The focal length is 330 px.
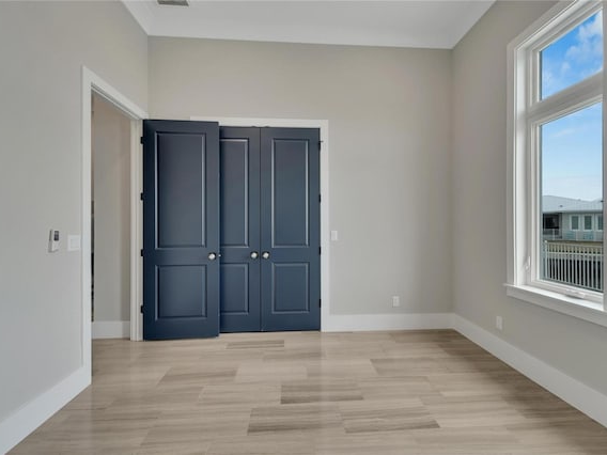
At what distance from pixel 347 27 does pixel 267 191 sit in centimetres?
209

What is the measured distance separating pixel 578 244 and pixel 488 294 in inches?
41.9

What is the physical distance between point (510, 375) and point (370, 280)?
165 cm

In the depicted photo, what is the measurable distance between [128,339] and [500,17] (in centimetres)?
498

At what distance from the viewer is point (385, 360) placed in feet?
9.87

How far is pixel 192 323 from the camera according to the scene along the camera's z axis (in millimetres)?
3629

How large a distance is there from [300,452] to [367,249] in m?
2.44

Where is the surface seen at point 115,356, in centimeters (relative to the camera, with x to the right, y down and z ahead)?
(-181, 124, 320)

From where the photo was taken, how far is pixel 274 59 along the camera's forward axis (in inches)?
150

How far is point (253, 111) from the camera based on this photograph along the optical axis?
12.5 ft

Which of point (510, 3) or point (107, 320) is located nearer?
point (510, 3)

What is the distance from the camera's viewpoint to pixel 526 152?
280 centimetres

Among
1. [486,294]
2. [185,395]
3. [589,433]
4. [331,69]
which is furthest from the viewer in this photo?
[331,69]

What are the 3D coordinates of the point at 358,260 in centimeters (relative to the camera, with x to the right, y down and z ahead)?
(66, 39, 391)

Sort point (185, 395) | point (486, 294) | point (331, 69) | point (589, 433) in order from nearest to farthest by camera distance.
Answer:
point (589, 433)
point (185, 395)
point (486, 294)
point (331, 69)

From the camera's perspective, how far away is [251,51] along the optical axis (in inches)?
149

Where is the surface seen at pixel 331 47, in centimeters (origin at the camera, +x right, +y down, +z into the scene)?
(34, -212, 385)

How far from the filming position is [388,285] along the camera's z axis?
3930mm

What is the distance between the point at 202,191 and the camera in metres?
3.63

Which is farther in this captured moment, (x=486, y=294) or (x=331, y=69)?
(x=331, y=69)

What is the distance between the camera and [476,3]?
327cm

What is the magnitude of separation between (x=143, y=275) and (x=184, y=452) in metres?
2.20

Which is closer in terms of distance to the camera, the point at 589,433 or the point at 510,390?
the point at 589,433
